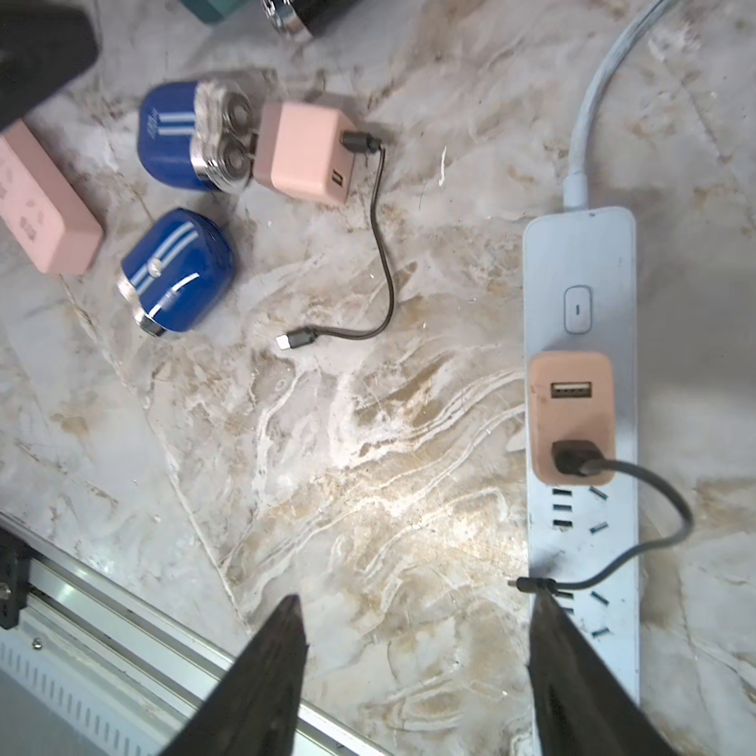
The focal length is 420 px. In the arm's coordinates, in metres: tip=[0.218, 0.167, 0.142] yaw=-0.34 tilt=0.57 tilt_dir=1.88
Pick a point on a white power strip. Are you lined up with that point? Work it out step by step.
White power strip: at (579, 247)
Going straight down, the gripper lands at: (510, 478)
Error right in the picture ≈ 0.031 m
Error up in the picture ≈ 0.098 m
Picture right, in the arm's axes = (cos(yaw), sin(yaw)) = (cos(-0.34), sin(-0.34)) = (0.943, -0.333)
Picture up, in the arm's axes = (-sin(yaw), cos(yaw)) = (0.333, 0.943)
Move = error right × picture right + error up × picture up = 0.031 × (0.943, -0.333) + 0.098 × (0.333, 0.943) = (0.062, 0.082) m
Target = tip + move = (0.218, 0.167) + (0.062, 0.082) = (0.280, 0.249) m
Length of the move = √(0.062² + 0.082²) = 0.103 m
Lined up (within 0.02 m)? 0.103 ≥ 0.02, so no
